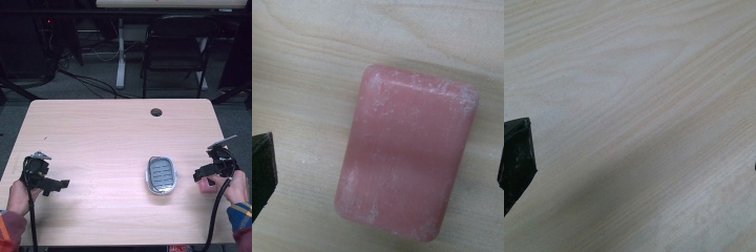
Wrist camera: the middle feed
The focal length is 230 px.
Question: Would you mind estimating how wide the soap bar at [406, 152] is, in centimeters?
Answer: 5.0 cm

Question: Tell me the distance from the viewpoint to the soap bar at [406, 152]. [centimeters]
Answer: 10.2 cm

